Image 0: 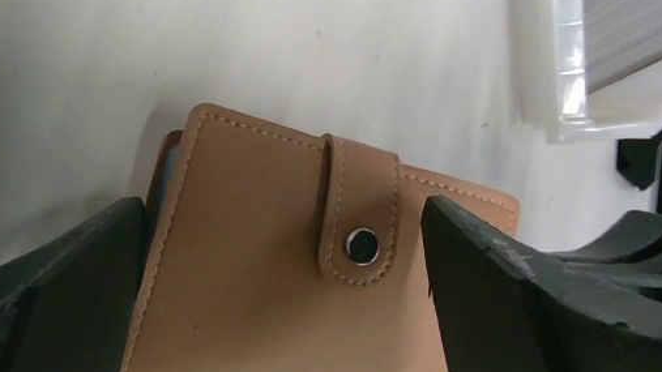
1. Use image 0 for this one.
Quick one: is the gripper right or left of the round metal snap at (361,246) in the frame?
left
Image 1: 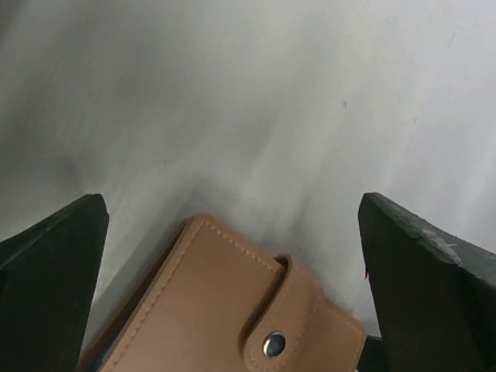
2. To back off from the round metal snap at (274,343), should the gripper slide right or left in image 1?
left
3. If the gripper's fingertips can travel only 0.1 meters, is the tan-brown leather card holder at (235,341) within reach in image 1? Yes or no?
yes
